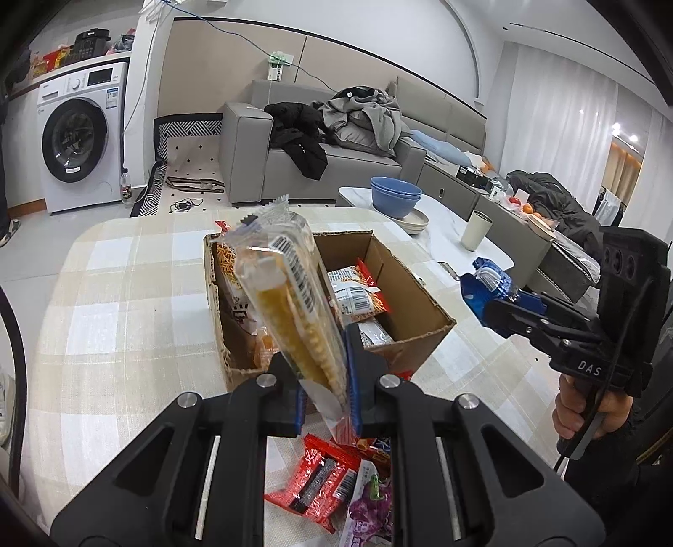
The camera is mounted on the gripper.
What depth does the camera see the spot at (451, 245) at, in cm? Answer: 120.1 cm
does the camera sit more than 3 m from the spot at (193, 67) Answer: no
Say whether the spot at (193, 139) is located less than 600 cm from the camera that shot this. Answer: yes
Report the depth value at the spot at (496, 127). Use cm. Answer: 379.4 cm
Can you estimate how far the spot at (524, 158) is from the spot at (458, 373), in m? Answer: 5.186 m
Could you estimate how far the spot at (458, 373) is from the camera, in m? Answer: 0.407 m
